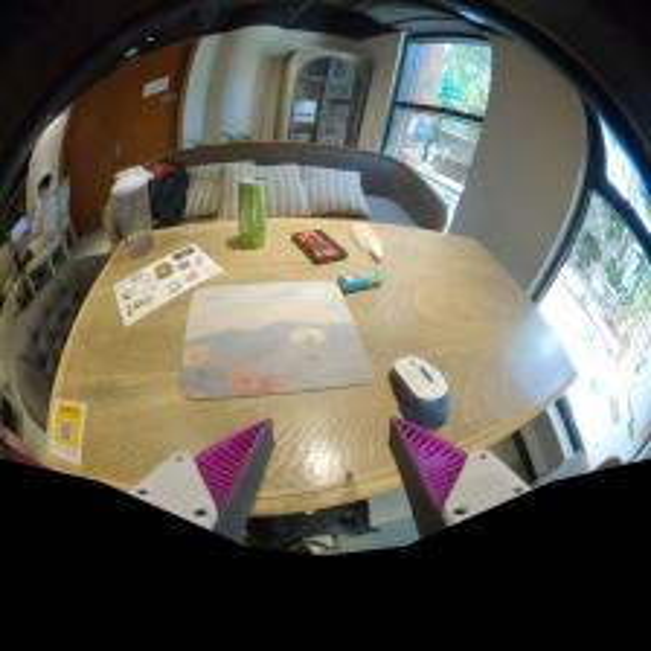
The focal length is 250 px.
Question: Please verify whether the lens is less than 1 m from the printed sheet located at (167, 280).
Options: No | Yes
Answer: Yes

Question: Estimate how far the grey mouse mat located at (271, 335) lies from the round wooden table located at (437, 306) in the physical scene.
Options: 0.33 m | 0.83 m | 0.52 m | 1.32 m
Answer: 0.33 m

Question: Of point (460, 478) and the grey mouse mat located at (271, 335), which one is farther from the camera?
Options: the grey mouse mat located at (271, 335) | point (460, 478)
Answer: the grey mouse mat located at (271, 335)

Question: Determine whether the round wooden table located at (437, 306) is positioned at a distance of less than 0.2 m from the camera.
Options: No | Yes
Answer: No

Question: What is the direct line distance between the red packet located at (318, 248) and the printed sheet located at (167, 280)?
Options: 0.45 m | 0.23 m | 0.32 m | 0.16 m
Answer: 0.32 m

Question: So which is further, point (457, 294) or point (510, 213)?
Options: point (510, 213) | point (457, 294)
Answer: point (510, 213)

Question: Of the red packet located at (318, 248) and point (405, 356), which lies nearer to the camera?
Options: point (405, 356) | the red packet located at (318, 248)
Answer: point (405, 356)

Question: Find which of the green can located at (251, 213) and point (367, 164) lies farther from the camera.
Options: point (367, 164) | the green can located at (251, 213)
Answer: point (367, 164)

